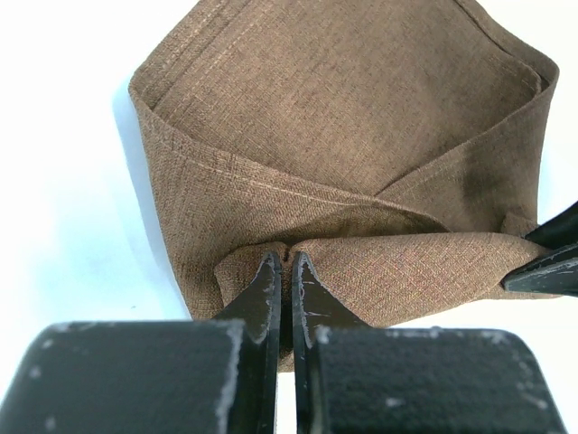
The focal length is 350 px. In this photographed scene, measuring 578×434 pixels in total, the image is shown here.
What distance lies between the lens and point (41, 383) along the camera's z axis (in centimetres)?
3.1

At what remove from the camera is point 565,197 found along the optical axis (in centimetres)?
24.6

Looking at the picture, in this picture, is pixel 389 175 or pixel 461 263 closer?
pixel 461 263

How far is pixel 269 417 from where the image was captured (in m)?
0.07

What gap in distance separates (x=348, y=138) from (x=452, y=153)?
6.4 cm

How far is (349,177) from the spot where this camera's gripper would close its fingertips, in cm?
6.0

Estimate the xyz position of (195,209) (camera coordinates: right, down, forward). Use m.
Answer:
(-0.040, -0.004, 0.145)

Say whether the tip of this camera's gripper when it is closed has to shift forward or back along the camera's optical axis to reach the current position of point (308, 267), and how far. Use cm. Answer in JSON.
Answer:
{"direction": "back", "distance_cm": 2.4}

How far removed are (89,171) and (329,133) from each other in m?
0.11

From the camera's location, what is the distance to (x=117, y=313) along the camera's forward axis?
0.14 m

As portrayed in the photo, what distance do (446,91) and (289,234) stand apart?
0.13 metres

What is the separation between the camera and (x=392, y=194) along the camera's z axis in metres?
0.19

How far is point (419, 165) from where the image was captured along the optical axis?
199 mm

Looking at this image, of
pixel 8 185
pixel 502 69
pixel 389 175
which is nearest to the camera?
pixel 8 185

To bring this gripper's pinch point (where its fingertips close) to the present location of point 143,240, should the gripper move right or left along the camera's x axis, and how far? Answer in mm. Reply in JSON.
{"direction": "left", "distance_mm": 60}

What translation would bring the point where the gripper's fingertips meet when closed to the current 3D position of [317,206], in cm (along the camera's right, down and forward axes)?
(1.4, -2.4, 1.4)

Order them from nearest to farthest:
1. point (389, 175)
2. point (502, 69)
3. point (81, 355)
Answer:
point (81, 355)
point (389, 175)
point (502, 69)

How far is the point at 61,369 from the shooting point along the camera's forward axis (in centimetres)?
3.2

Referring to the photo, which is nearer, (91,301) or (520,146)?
(91,301)

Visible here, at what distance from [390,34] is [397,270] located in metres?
0.13

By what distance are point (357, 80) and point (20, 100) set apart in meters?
0.15

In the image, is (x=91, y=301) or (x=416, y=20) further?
(x=416, y=20)

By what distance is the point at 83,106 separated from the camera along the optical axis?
0.14 metres

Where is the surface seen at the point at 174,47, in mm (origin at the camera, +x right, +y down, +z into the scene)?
(-50, -74, 150)

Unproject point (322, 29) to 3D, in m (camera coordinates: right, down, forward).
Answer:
(0.016, -0.097, 0.179)

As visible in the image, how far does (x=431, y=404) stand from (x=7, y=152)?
0.16 meters

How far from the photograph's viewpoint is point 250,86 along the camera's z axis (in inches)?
6.47
